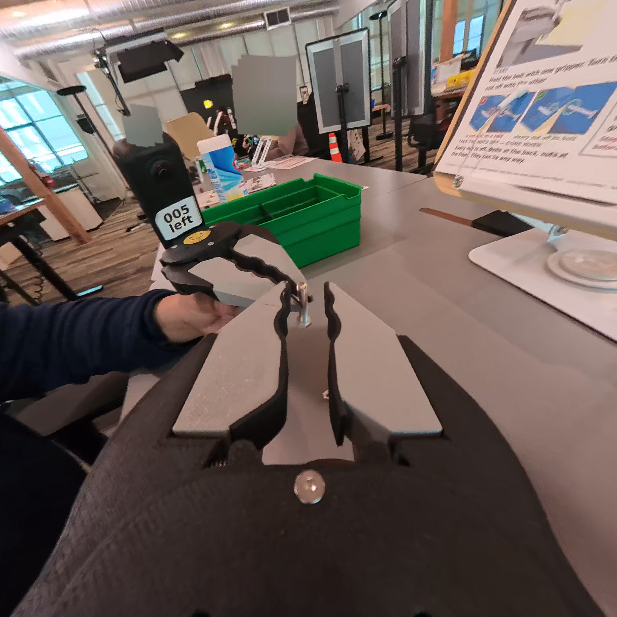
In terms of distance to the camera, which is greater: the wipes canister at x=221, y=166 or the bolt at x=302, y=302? The wipes canister
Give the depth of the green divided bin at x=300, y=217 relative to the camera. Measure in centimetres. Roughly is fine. 41 cm
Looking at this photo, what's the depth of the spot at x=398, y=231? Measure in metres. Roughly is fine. 0.50 m
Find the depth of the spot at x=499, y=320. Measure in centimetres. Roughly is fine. 28 cm
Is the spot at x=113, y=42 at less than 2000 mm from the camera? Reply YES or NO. YES
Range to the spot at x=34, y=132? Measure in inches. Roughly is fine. 196 in
